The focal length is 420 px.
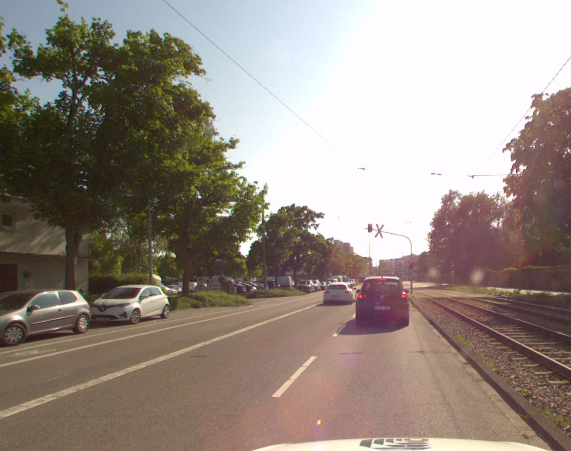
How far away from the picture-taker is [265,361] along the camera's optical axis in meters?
8.03

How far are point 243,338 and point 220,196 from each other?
18663 millimetres

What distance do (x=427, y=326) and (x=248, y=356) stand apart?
6.68m

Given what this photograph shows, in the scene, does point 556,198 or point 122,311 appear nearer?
point 122,311

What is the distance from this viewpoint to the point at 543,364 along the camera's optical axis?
643cm

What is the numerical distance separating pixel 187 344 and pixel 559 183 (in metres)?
24.3

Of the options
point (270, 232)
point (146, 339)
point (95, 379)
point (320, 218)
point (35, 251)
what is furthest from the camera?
point (320, 218)

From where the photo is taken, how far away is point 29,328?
45.1 ft

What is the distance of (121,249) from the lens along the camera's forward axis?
123 ft

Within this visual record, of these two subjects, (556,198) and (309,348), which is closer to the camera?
(309,348)

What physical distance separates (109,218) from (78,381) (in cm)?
1409

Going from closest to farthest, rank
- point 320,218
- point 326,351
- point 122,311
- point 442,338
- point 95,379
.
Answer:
point 95,379 → point 326,351 → point 442,338 → point 122,311 → point 320,218

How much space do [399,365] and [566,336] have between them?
520cm

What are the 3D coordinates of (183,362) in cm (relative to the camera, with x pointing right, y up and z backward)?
(-179, -254, -828)

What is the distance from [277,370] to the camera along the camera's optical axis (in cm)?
704

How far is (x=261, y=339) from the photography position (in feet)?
35.8

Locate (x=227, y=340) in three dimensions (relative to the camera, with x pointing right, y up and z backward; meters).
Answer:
(-1.36, -2.86, -10.99)

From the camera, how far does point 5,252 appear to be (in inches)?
991

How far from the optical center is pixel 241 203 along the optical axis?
35167mm

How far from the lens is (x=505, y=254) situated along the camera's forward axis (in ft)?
230

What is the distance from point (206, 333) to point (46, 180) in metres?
10.4

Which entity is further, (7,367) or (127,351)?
(127,351)

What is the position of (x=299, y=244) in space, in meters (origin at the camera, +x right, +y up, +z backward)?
(2.46, -2.67, -62.48)
